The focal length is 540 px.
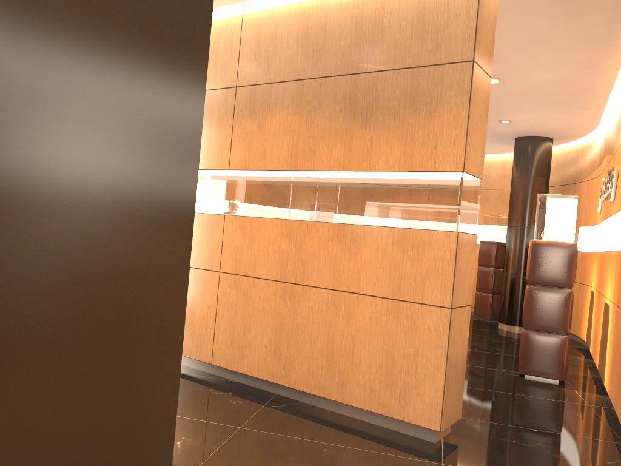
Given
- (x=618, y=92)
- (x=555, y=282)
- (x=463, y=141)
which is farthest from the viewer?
(x=618, y=92)

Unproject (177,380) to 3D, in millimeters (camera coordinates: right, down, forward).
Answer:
(-198, 219, 802)

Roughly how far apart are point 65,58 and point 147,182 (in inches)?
7.2

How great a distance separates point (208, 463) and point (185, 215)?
265 cm

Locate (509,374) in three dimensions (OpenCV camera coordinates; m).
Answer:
(2.20, 1.56, 5.93)

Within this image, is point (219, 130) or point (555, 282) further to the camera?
point (555, 282)

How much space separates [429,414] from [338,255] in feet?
4.27

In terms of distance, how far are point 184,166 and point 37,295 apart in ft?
0.89

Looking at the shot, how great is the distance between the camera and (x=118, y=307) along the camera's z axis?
0.71 metres

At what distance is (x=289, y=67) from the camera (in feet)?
14.7

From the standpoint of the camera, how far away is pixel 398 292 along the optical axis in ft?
12.5

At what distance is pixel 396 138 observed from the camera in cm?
390

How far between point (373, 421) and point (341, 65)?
8.89ft

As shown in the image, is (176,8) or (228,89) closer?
(176,8)

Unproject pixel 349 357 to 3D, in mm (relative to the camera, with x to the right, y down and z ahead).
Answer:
(292, 927, 4021)

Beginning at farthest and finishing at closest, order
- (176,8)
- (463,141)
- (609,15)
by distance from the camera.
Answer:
1. (609,15)
2. (463,141)
3. (176,8)

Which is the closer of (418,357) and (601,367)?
(418,357)

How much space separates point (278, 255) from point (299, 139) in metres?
0.97

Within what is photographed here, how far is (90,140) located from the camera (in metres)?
0.66

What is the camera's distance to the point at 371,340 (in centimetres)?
393

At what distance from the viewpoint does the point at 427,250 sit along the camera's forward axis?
3.72 meters

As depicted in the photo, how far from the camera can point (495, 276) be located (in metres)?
9.96

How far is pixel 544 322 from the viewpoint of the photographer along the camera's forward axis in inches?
226
